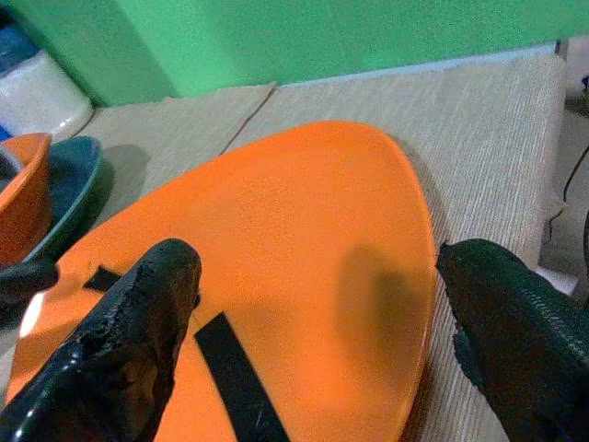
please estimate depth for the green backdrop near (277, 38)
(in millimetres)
The camera is 295 millimeters from the green backdrop near (277, 38).
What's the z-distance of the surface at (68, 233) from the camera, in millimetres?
The depth is 277 millimeters.
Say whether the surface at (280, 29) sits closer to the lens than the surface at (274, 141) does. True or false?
false
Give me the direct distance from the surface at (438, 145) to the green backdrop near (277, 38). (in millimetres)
It comes to 168 millimeters.
